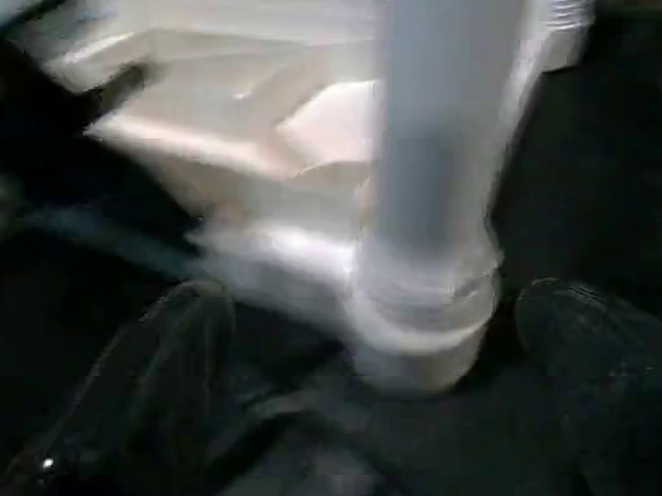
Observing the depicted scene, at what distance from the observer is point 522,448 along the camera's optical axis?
181 millimetres

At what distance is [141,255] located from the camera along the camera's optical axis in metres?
0.283

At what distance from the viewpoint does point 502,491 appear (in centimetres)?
16.9

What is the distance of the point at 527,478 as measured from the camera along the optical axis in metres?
0.172

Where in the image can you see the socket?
[422, 319]

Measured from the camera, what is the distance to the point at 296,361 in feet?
0.725

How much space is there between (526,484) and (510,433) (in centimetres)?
2.0

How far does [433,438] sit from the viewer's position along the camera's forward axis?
186mm

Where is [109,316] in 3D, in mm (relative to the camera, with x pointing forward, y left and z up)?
(251, 114, -35)

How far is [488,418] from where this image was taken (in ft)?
0.627

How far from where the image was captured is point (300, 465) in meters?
0.183

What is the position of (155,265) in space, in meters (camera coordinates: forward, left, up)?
(0.278, 0.100, -0.010)
